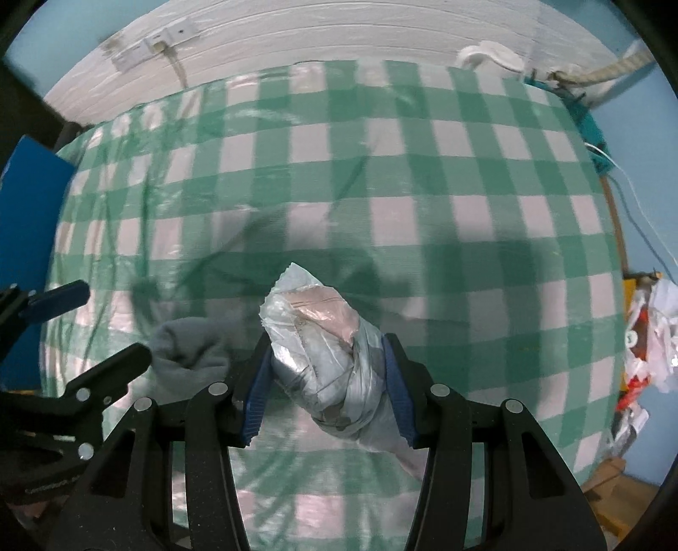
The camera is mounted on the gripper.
- camera-to-grey cloth located at (191,348) distance: 5.4 inches.
- viewer distance to the counter located at (382,178): 6.9 inches.
- depth at the surface at (270,243): 6.9 inches.
- real distance the grey cloth located at (191,348) to the counter located at (382,178): 6.6 inches.
